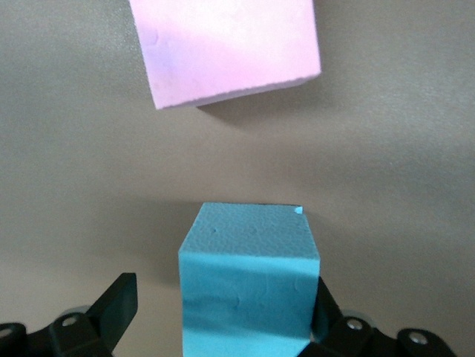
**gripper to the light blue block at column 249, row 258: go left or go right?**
right

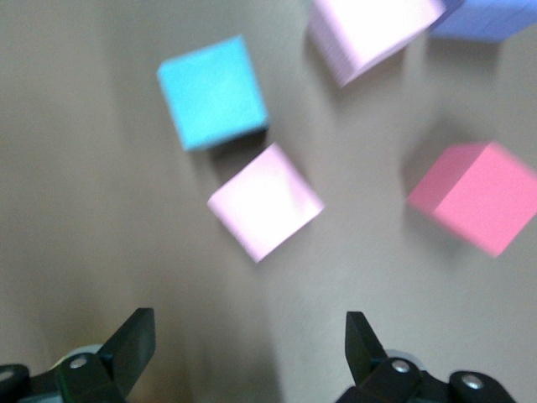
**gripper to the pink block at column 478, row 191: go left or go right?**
right

